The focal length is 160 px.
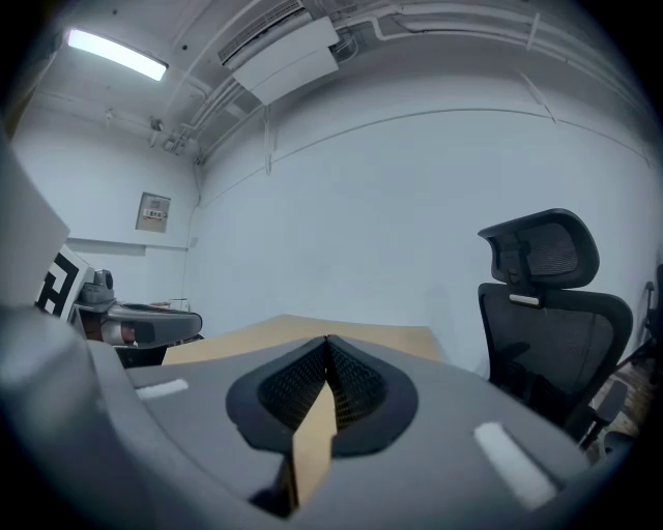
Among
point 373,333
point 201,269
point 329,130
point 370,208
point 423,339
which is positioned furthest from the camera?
point 201,269

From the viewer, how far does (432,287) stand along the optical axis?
751mm

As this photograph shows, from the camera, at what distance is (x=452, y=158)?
2.397ft

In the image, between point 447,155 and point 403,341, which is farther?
point 447,155

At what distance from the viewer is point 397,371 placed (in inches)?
2.40

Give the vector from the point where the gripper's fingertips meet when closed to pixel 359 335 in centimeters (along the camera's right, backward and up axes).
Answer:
(15.5, -61.5, -31.9)

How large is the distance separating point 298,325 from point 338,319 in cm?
24.7

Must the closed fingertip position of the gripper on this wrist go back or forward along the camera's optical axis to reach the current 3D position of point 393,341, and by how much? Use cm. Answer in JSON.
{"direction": "forward", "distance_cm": 53.1}

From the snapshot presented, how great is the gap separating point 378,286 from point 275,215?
1.007 m

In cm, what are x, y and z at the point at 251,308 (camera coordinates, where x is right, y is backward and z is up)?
(-72.0, -131.2, -44.4)

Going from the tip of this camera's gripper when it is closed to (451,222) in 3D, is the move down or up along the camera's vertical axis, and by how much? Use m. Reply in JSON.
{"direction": "up", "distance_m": 0.267}

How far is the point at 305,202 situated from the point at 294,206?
0.100 metres

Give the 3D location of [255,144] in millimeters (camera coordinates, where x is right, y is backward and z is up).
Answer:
(-929, -1579, 1448)

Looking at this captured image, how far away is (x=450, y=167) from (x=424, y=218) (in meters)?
0.398

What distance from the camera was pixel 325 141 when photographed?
3.755 feet

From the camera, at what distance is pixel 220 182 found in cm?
186.3

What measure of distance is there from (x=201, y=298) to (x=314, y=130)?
2479 mm

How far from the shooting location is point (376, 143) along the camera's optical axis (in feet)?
3.135

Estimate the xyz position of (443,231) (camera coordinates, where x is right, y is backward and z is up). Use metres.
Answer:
(0.628, -0.747, 0.161)

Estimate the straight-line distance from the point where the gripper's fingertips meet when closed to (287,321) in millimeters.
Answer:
969

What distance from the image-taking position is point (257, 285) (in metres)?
1.296

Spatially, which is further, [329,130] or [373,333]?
[329,130]

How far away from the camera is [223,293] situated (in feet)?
5.055

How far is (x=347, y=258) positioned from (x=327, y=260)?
0.446 ft

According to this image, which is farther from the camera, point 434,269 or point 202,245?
point 202,245

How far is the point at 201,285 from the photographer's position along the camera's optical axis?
1819mm

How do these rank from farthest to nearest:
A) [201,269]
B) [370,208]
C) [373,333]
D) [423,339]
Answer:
1. [201,269]
2. [370,208]
3. [373,333]
4. [423,339]
